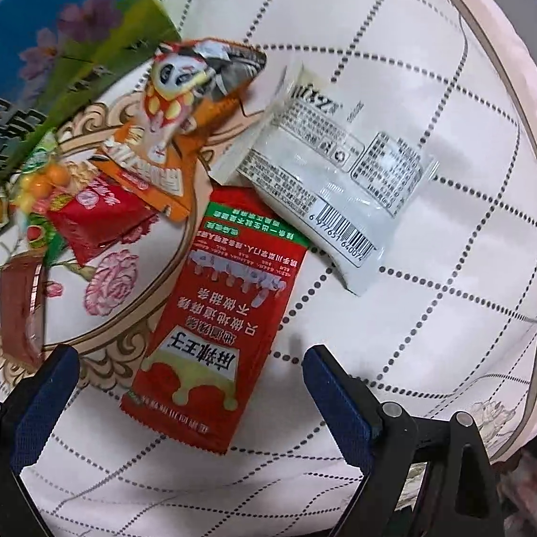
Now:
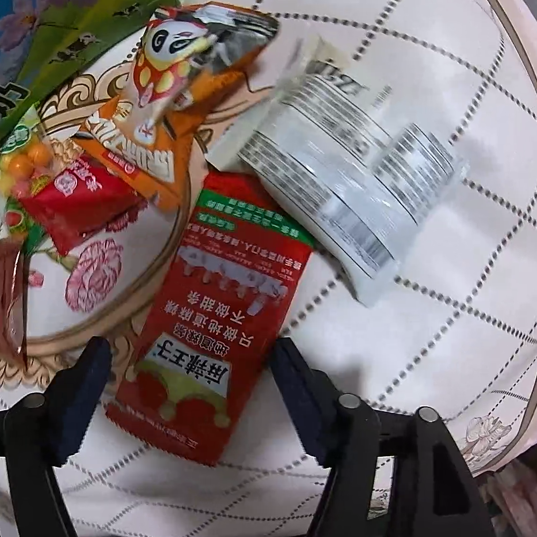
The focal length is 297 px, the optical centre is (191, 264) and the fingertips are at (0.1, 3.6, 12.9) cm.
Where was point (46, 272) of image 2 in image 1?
[65, 282]
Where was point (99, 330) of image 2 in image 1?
[118, 331]
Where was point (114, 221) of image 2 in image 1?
[129, 234]
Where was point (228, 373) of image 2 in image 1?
[235, 359]
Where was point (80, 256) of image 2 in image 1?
[98, 266]
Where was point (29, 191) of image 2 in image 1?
[51, 207]
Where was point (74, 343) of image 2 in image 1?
[92, 345]
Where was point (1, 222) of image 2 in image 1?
[19, 238]
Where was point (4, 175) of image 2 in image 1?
[25, 193]
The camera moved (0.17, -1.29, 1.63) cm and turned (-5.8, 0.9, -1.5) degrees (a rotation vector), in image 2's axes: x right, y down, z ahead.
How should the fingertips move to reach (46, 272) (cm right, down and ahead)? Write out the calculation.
Same point in image 1: (65, 282)
Lens distortion: significant, but it mostly cancels in the depth
Corrected for the turn = (65, 282) rotated by (5.8, -0.9, 1.5) degrees = (59, 249)
Parallax in y = 249 - 272 = -23 px
Pixels from centre = 249 - 264 = -15 px
Depth = (focal length * move down - pixels from centre * move ahead) / parallax = (297 * (-1.29) - (-15) * 1.63) / (-23) = (-383.13 - (-24.45)) / (-23) = -358.68 / (-23) = 15.6 cm
Right of the camera: about -8.3 cm
Down from the camera: about 0.4 cm
Offset = (right, down, depth) - fingertips = (-8.3, 0.4, 15.6) - (0.1, 3.6, 12.9) = (-8.4, -3.2, 2.7) cm
Would closing now pinch that exact spot? no
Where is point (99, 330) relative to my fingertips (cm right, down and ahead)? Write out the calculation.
Same point in image 1: (118, 331)
Lens distortion: small
Corrected for the turn = (118, 331) rotated by (5.8, -0.9, 1.5) degrees = (113, 298)
Parallax in y = 298 - 330 = -32 px
Pixels from centre = 298 - 264 = 34 px
Depth = (focal length * move down - pixels from centre * move ahead) / parallax = (297 * (-1.29) - 34 * 1.63) / (-32) = (-383.13 - 55.42) / (-32) = -438.55 / (-32) = 13.7 cm
Right of the camera: about -4.4 cm
Down from the camera: about 3.2 cm
Offset = (right, down, depth) - fingertips = (-4.4, 3.2, 13.7) - (0.1, 3.6, 12.9) = (-4.5, -0.4, 0.8) cm
Would closing now pinch that exact spot? maybe
